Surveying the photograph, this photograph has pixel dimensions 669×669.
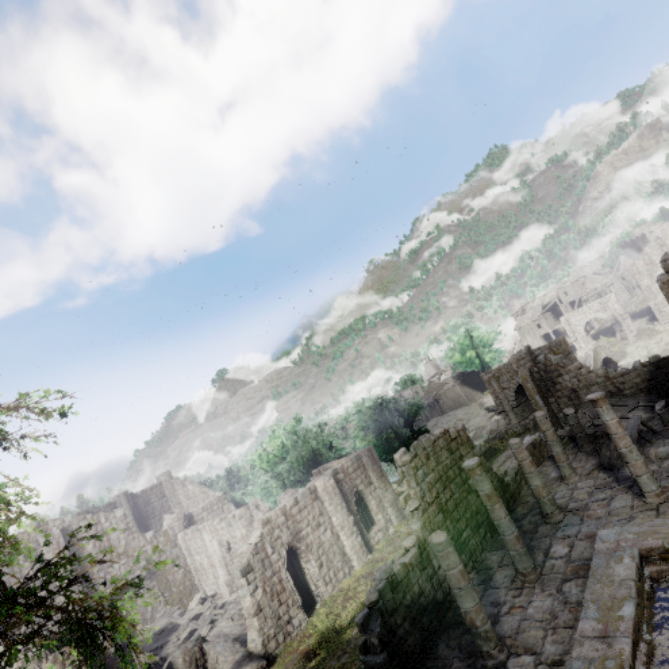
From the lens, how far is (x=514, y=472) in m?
20.6

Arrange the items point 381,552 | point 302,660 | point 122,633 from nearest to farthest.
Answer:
point 122,633, point 302,660, point 381,552

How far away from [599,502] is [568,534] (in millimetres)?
2284

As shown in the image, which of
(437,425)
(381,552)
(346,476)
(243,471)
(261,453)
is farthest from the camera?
(437,425)

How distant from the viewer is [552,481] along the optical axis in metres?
19.6

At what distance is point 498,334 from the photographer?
7694 cm

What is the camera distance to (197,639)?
22970mm

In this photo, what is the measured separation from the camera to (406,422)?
3866cm

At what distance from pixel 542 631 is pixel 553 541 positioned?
429 centimetres

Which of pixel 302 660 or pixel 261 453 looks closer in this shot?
pixel 302 660

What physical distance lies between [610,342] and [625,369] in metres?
41.3

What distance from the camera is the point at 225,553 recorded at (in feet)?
117

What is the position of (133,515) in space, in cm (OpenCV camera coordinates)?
(-2111, 1931, 4606)

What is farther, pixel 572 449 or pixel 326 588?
pixel 326 588

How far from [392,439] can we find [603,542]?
26.1m

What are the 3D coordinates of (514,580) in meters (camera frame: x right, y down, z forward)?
(5.84, 8.00, 13.45)

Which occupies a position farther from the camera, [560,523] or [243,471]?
[243,471]

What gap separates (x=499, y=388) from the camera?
38757mm

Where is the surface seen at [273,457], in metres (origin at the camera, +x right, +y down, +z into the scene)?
(-7.10, 14.88, 51.46)

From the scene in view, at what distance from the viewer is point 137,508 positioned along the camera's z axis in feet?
155

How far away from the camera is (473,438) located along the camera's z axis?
62.2 meters

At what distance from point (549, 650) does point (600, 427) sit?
15792 mm

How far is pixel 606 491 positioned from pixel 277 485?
35.2 meters
